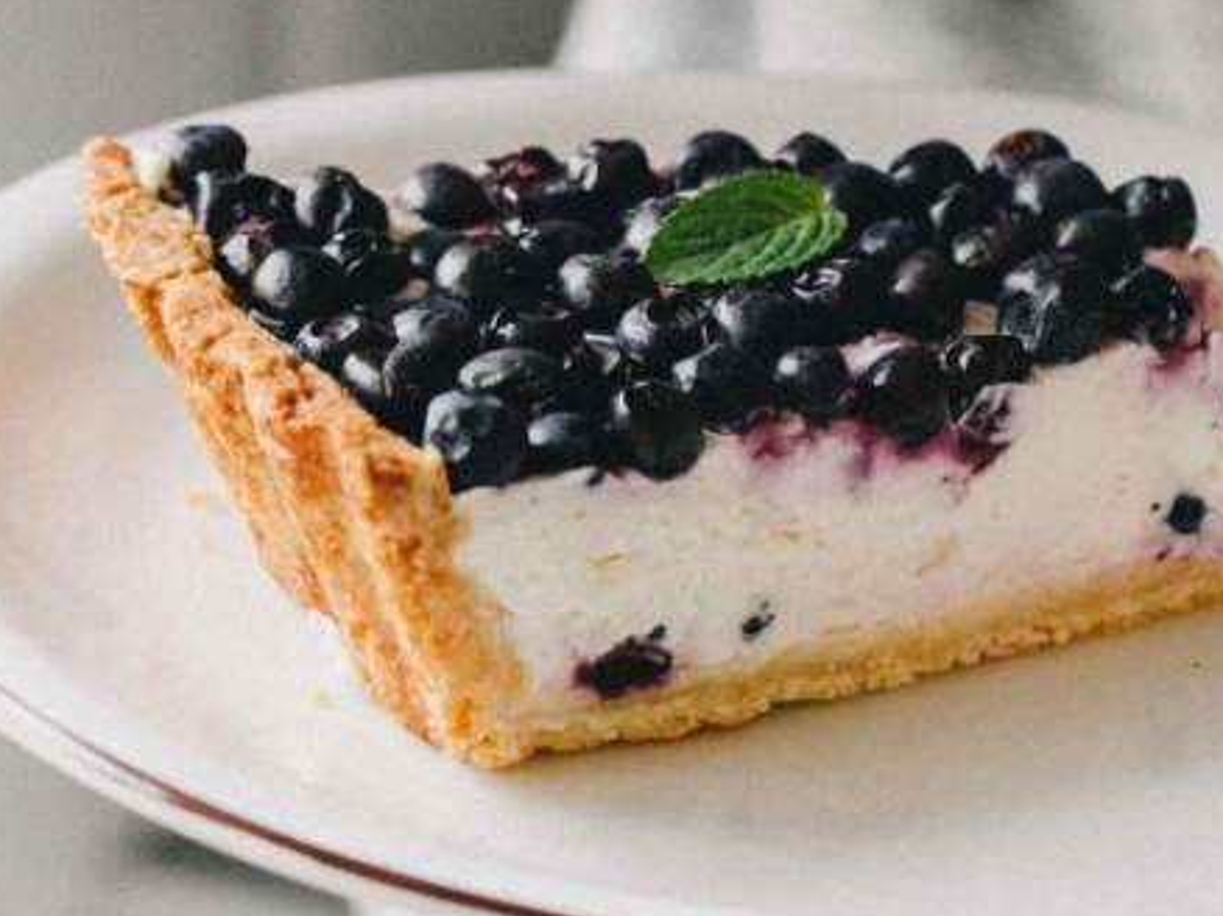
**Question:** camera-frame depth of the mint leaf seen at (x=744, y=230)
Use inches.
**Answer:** 18.6 inches.

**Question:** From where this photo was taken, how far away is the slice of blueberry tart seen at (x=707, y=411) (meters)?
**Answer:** 0.459 meters.

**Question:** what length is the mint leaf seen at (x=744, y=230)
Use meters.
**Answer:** 0.020 meters.

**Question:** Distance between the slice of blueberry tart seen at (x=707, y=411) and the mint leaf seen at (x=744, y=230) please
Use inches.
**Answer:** 0.9 inches.

